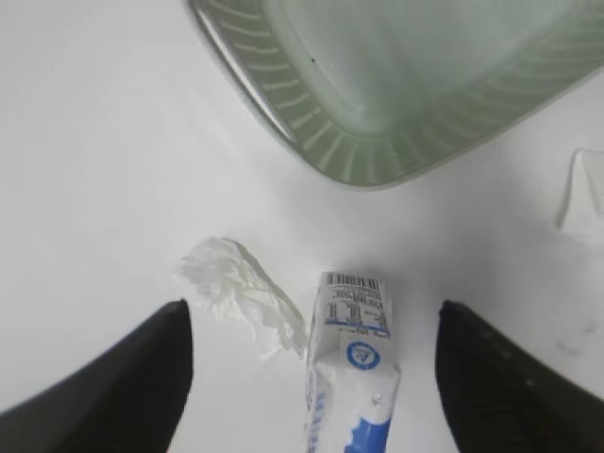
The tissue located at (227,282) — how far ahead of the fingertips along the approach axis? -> About 6 inches
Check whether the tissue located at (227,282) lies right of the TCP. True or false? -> False
